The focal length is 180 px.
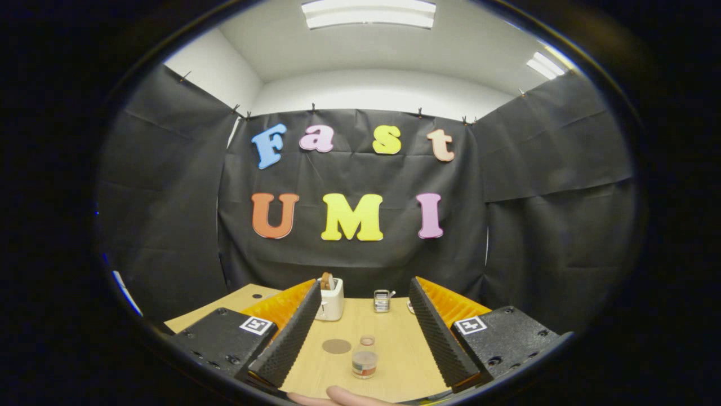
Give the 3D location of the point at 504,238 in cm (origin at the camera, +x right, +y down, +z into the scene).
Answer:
(87.2, 20.3, 90.3)

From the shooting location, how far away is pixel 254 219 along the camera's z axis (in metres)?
1.03

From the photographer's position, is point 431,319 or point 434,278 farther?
point 434,278

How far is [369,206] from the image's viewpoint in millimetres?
1057

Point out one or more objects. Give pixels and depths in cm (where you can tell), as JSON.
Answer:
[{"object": "small metal cup", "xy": [382, 300], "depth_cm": 72.8}, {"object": "wooden table", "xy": [405, 361]}, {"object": "white toaster", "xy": [330, 301], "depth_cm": 63.1}, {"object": "bottle", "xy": [365, 357]}, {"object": "round brown coaster", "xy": [337, 346], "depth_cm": 45.7}]

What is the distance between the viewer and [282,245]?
1008 mm

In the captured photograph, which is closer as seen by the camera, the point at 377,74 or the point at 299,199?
the point at 299,199

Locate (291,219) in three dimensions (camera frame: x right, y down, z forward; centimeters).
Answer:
(-44.1, 6.7, 103.8)

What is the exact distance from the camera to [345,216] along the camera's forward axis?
1042mm

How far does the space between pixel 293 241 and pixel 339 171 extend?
1.815 feet

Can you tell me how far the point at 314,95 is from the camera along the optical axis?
4.237 feet

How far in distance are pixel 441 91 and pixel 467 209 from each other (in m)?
1.34

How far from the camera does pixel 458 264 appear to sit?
101.2 centimetres

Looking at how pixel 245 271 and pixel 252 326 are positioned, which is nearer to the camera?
pixel 252 326

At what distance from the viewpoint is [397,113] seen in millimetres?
1196

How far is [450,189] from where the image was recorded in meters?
1.08

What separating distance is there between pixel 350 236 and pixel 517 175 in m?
1.10

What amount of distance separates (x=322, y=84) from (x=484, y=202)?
1799 mm
